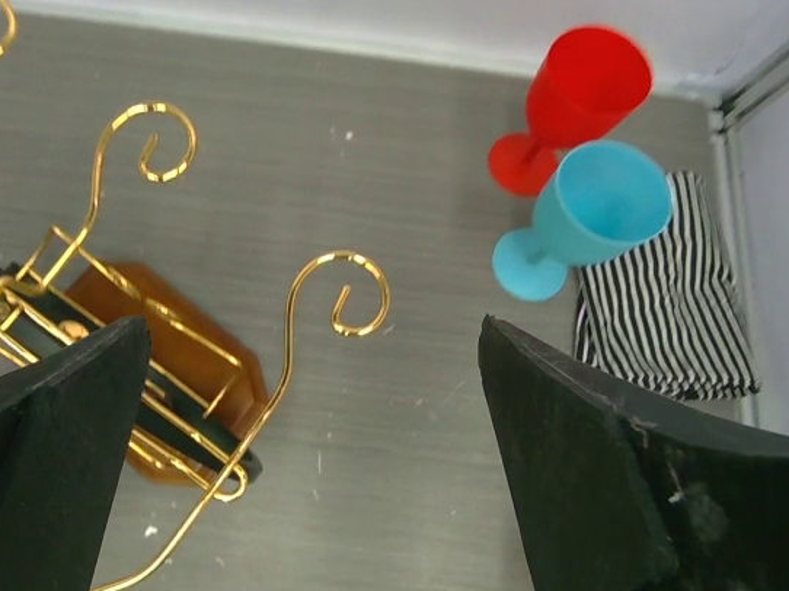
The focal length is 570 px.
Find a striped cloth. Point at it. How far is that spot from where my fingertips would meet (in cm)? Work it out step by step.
Where the fingertips would meet: at (311, 331), depth ~ 14.9 cm
Striped cloth: at (658, 313), depth ~ 53.3 cm
Ahead = object depth - fingertip depth = 53.3 - 14.9 = 38.4 cm
Right of the fingertips ~ 32.1 cm
Down from the fingertips ~ 3.0 cm
Total distance = sqrt(ahead**2 + right**2 + down**2) = sqrt(38.4**2 + 32.1**2 + 3.0**2) = 50.1 cm
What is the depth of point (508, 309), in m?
0.551
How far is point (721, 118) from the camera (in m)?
0.648
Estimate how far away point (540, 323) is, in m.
0.547
